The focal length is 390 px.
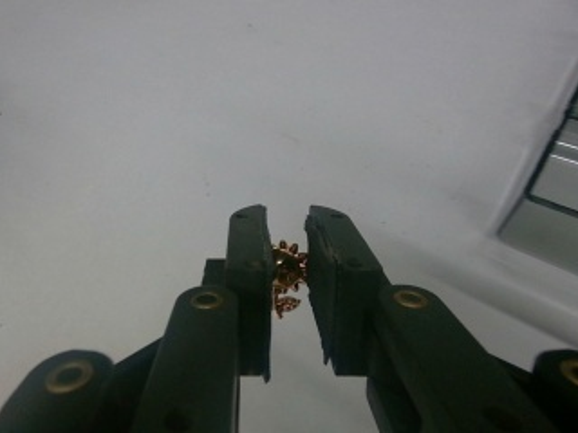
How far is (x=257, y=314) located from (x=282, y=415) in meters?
0.084

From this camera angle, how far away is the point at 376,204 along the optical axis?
0.560 feet

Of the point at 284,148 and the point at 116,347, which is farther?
the point at 284,148

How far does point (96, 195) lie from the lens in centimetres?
20.3

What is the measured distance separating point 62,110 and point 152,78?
0.211 ft

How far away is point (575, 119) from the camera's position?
168 mm

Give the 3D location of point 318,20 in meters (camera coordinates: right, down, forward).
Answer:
(0.017, -0.112, 0.226)

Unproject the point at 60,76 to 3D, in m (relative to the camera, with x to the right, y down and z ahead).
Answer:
(-0.157, -0.097, 0.255)

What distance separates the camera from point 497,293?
147 mm

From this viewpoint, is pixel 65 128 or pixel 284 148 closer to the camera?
pixel 284 148

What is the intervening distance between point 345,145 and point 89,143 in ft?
0.488

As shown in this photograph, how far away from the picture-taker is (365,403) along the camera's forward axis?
0.139 metres

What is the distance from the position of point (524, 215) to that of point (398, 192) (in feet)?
0.152

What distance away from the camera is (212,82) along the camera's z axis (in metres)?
0.222

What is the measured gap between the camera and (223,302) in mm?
70

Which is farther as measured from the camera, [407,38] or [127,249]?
[407,38]

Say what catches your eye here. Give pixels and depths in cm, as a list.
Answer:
- small gold gear (286, 273): 10.5 cm

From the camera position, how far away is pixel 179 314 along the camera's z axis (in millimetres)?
66
